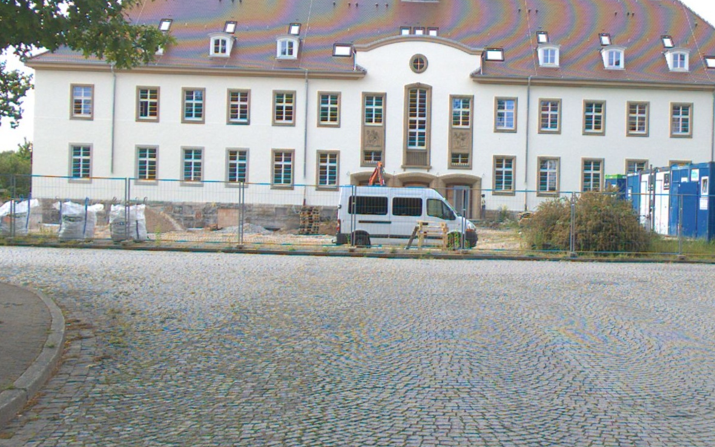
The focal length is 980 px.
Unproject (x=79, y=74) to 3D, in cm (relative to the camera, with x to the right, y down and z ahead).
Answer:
(-1815, -937, 6605)

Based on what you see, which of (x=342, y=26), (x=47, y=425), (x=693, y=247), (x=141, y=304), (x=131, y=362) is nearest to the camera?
(x=47, y=425)

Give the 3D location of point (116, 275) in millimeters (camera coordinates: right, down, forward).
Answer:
(-4797, 982, 20192)

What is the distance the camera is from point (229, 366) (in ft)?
31.1

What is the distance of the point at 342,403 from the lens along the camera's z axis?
24.9 feet

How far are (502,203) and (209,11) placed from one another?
24.5 m

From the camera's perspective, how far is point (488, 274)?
2145 centimetres

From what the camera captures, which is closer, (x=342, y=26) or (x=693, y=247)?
(x=693, y=247)

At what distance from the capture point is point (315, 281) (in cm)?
1888

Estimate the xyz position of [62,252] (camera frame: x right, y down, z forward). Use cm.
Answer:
(-749, 71, 2587)

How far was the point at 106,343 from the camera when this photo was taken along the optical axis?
11.1 metres

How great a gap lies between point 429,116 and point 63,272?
46.0 meters

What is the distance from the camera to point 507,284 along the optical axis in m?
18.9

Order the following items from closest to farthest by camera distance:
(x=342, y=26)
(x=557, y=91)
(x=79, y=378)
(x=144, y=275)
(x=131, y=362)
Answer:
(x=79, y=378)
(x=131, y=362)
(x=144, y=275)
(x=557, y=91)
(x=342, y=26)

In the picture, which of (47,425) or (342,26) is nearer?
(47,425)

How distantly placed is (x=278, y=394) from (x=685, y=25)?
66791 mm

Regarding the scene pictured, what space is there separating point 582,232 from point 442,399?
978 inches

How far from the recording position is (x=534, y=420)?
6.82m

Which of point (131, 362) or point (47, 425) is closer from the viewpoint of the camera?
point (47, 425)

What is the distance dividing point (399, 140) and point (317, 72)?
22.4ft

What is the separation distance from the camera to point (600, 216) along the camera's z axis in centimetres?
3163

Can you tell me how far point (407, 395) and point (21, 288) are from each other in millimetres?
10509

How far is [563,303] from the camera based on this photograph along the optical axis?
15348mm
